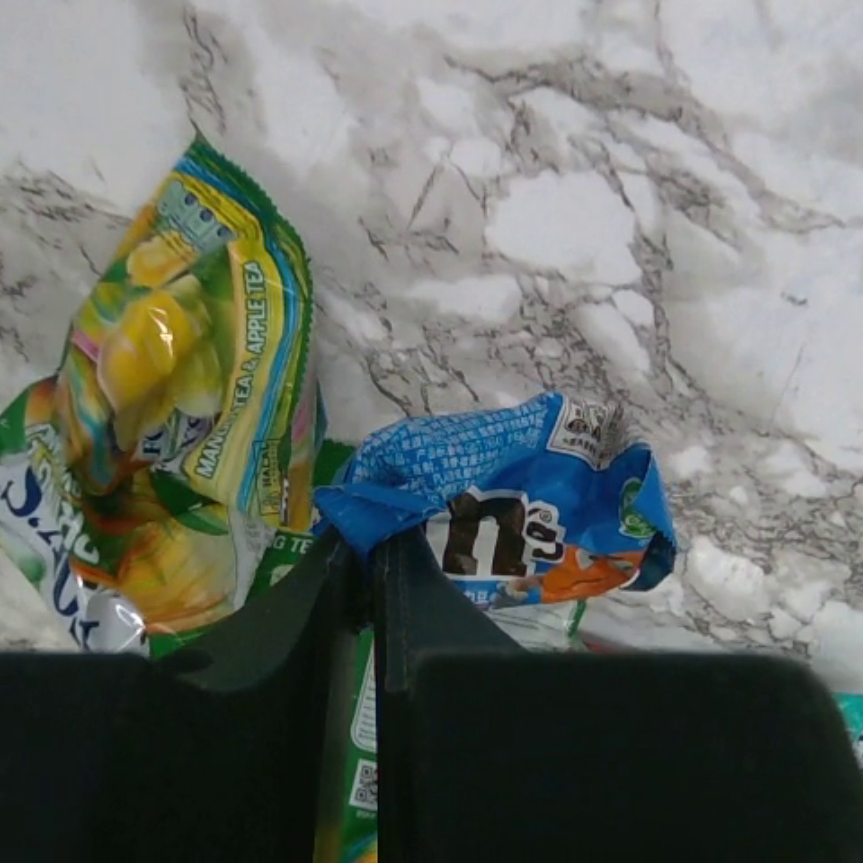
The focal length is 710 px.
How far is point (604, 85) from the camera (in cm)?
25.1
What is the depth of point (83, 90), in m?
0.24
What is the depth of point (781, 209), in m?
0.26
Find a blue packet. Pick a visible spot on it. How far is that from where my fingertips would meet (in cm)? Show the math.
Where the fingertips would meet: pixel (371, 528), depth ≈ 14.9 cm
Blue packet: pixel (536, 495), depth ≈ 14.8 cm
Ahead = object depth - fingertip depth = 14.8 - 14.9 = -0.1 cm
Right of the fingertips ≈ 3.5 cm
Down from the fingertips ≈ -0.7 cm
Total distance = sqrt(ahead^2 + right^2 + down^2) = sqrt((-0.1)^2 + 3.5^2 + (-0.7)^2) = 3.6 cm
